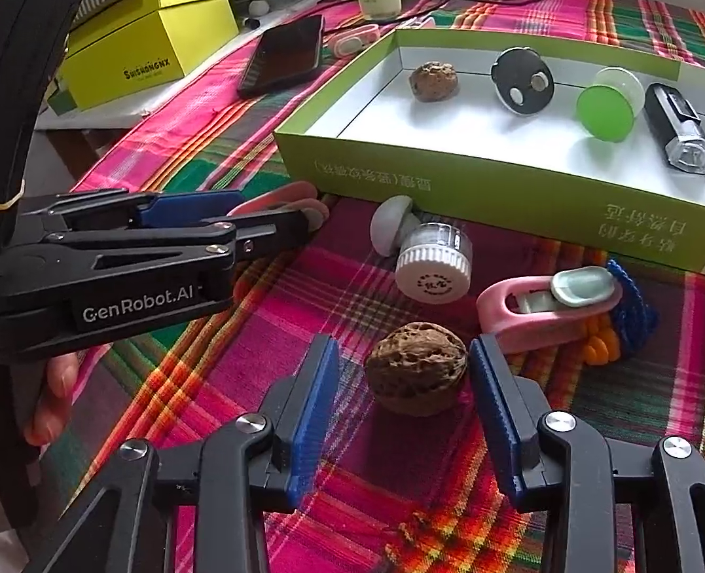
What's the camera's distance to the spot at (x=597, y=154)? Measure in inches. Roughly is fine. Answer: ~7 in
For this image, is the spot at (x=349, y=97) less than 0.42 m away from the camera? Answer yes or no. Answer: yes
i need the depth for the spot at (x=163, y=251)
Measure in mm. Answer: ~109 mm
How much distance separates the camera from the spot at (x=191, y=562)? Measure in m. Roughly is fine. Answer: ~0.11 m
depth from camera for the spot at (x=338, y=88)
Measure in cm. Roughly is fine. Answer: ~21 cm
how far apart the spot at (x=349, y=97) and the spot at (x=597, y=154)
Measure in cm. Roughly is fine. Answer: ~15 cm
